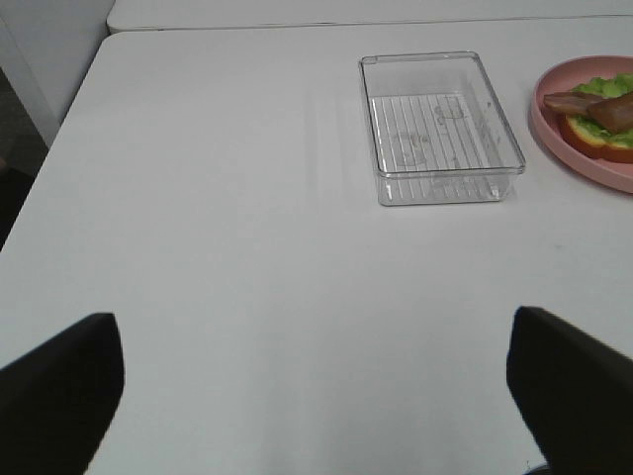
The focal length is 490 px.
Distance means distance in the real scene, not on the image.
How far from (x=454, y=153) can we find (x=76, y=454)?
1.562 feet

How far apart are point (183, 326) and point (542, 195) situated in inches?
13.97

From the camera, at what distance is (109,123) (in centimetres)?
55.6

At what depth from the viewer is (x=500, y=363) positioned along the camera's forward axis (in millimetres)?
368

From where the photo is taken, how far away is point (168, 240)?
1.467 ft

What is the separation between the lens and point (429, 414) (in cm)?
34.4

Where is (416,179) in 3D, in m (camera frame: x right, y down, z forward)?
(0.094, -0.033, 0.448)

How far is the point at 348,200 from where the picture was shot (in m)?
0.48

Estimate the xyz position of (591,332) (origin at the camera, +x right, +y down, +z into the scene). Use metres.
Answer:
(0.216, 0.091, 0.385)

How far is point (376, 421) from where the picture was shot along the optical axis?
0.34 metres

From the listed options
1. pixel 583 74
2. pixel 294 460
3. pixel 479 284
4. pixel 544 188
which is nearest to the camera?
pixel 294 460

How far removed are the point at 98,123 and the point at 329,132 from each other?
0.26 m

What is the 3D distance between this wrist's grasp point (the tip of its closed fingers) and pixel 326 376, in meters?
0.26

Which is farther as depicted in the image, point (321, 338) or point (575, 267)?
point (575, 267)

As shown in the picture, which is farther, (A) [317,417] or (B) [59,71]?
(B) [59,71]

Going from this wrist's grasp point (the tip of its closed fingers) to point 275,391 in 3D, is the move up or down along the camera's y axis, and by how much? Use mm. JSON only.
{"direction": "down", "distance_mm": 96}

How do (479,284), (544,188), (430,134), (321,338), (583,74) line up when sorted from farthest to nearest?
(583,74)
(430,134)
(544,188)
(479,284)
(321,338)

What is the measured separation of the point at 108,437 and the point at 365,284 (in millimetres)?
221

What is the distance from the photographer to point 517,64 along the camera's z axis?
2.027 feet

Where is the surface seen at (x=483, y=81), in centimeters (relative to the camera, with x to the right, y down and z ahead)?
(17.9, -14.2, 52.1)

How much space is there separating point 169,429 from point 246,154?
28.0 cm

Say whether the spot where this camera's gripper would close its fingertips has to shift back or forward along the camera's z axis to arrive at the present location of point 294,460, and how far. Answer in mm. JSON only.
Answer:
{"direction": "forward", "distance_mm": 206}

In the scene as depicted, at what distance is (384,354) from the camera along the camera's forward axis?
373mm

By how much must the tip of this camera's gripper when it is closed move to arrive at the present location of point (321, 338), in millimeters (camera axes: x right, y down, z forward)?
(6, 65, 262)

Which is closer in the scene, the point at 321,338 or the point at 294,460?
the point at 294,460

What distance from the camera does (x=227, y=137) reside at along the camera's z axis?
0.54 metres

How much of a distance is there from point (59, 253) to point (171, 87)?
254 millimetres
